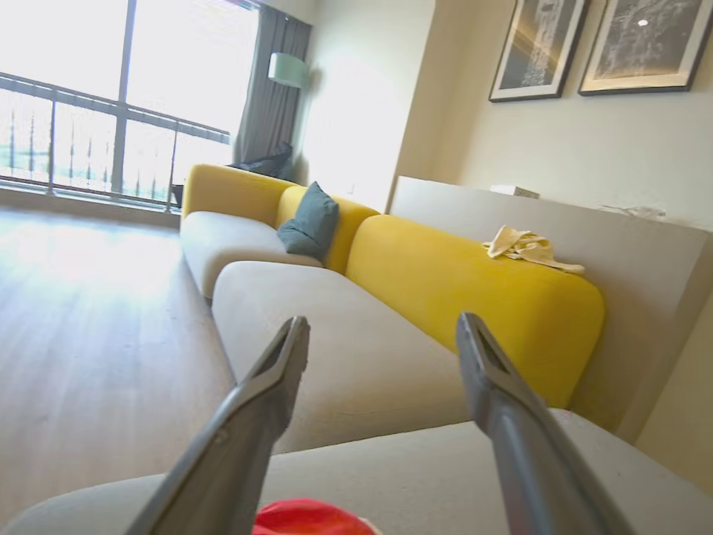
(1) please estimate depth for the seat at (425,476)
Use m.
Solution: Estimated at 0.555 m.
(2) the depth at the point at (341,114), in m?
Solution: It's 2.515 m away.
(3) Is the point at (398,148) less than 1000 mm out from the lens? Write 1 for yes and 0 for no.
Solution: 0
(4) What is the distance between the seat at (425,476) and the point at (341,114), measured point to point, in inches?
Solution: It's about 94.2 in.
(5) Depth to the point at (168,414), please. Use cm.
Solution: It's roughly 108.7 cm from the lens.
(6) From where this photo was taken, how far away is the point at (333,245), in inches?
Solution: Roughly 71.1 in from the viewpoint.
